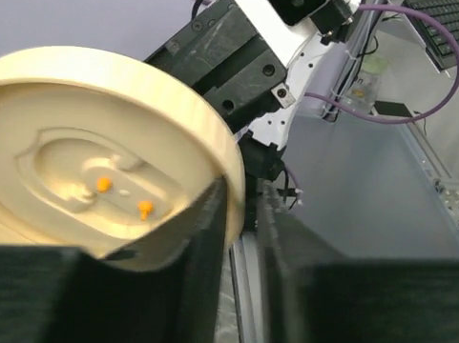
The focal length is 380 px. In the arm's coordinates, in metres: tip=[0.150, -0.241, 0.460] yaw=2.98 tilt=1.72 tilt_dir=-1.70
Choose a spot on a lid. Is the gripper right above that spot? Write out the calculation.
Lid: at (82, 147)
Where the gripper would land: (241, 186)
Error right in the image ≈ -0.062 m
Error up in the image ≈ 0.002 m
Image right, in the arm's axes = (cos(yaw), sin(yaw)) = (cos(2.98), sin(2.98)) = (-0.987, 0.161)
Image up, in the arm's axes = (-sin(yaw), cos(yaw)) = (-0.161, -0.987)
Move = error right * image right + error up * image up = -0.062 * (-0.987, 0.161) + 0.002 * (-0.161, -0.987) = (0.061, -0.012) m
New position = tip + move = (0.150, -0.241) + (0.061, -0.012) = (0.211, -0.253) m
Length of the move = sqrt(0.061^2 + (-0.012)^2) = 0.062 m
Lined up (within 0.02 m)? 0.062 >= 0.02, so no
